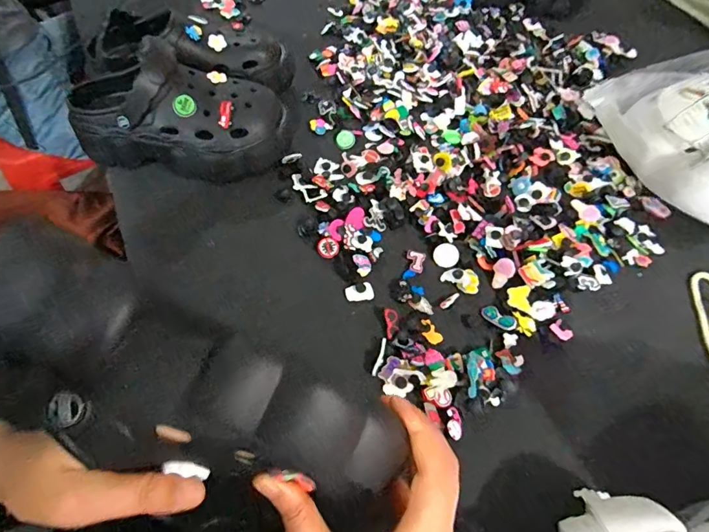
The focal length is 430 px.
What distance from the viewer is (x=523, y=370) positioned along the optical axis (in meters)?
0.451

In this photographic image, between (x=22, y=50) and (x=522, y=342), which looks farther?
(x=22, y=50)

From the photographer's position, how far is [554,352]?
466 millimetres

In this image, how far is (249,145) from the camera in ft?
1.697

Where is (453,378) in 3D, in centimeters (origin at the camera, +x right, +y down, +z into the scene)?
(9.5, 11.0, 43.1)

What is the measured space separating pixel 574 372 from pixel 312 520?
0.341 m

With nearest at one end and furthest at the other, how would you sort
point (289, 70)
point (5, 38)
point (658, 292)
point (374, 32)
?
1. point (658, 292)
2. point (289, 70)
3. point (374, 32)
4. point (5, 38)

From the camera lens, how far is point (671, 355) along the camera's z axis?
1.569 feet

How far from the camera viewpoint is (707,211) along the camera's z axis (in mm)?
526

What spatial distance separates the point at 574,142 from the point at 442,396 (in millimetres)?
408

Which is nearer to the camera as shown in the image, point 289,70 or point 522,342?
point 522,342

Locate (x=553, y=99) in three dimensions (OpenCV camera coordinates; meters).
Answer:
(0.278, -0.236, 0.641)

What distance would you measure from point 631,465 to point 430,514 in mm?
306

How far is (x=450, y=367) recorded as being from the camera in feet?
1.427

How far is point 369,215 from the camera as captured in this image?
52.8 cm

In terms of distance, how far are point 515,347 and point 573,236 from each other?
0.164 meters

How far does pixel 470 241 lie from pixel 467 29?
0.376 m

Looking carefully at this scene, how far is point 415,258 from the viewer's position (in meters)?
0.504

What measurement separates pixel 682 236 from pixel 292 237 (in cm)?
46.6

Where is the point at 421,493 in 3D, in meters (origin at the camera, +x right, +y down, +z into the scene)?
(0.032, 0.112, 0.216)

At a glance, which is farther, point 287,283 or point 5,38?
point 5,38

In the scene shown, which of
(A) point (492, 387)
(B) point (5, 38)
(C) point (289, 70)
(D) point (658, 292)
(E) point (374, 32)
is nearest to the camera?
(A) point (492, 387)

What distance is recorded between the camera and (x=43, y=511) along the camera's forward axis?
179 mm
